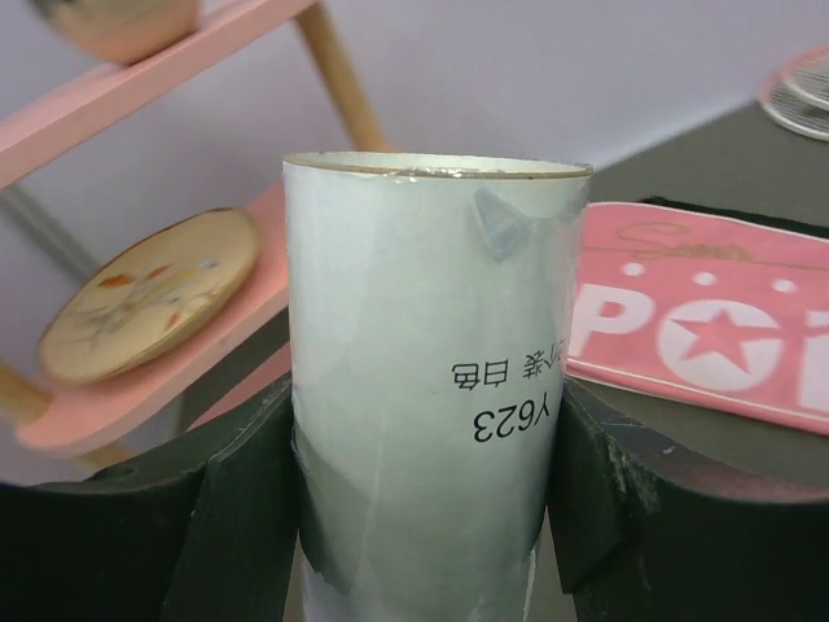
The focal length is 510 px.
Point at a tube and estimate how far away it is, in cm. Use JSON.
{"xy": [428, 350], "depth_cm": 8.2}
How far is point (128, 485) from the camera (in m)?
0.064
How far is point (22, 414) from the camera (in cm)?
37.0
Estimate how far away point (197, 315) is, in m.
0.366
